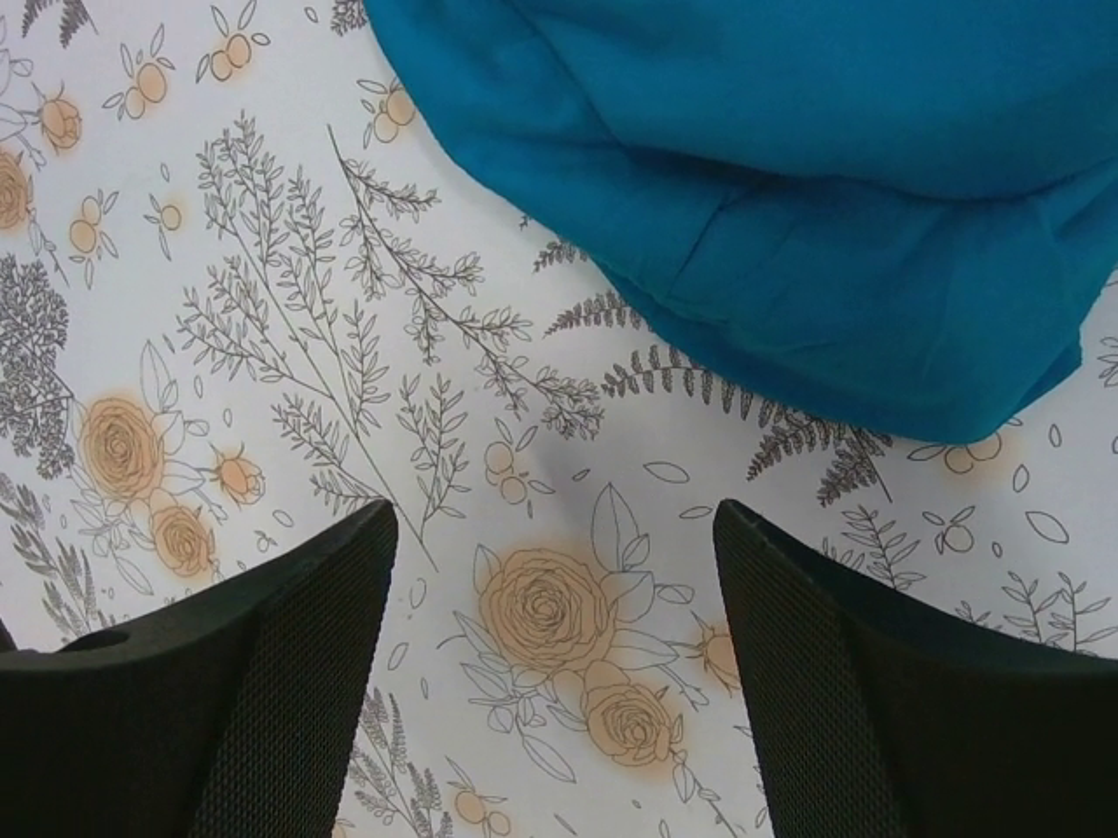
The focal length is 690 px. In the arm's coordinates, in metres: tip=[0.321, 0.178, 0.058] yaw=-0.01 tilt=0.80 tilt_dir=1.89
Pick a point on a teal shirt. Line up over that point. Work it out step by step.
Teal shirt: at (851, 201)
Spot straight below the gripper: (606, 475)
Error right in the picture ~ 0.058 m
Error up in the picture ~ 0.067 m
Picture right, in the arm's axes = (cos(yaw), sin(yaw)) = (cos(-0.01), sin(-0.01)) = (1.000, -0.010)
Picture up, in the arm's axes = (-sin(yaw), cos(yaw)) = (0.010, 1.000)
Move = error right * picture right + error up * picture up = 0.058 * (1.000, -0.010) + 0.067 * (0.010, 1.000) = (0.059, 0.066) m
Goal = tip + move = (0.321, 0.178) + (0.059, 0.066) = (0.380, 0.244) m
Distance to move = sqrt(0.059**2 + 0.066**2) = 0.089 m
Already lined up (within 0.02 m)? 0.089 >= 0.02, so no
